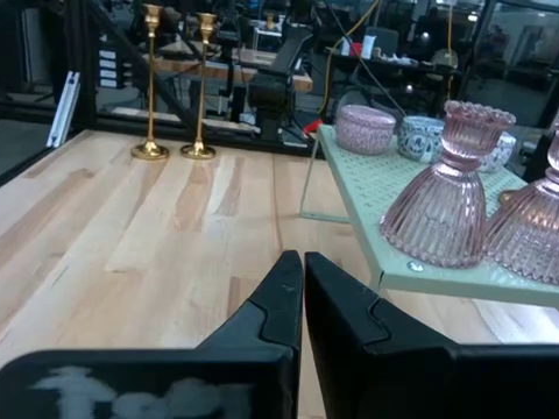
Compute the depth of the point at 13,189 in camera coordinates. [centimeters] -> 48.2 cm, roughly.
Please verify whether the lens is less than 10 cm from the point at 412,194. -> no
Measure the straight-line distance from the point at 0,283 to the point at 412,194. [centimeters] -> About 36.3 cm, straight-line.
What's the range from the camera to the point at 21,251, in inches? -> Approximately 15.0 in.
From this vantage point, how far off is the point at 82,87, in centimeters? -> I'd estimate 67.7 cm.
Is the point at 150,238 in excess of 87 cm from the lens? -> no
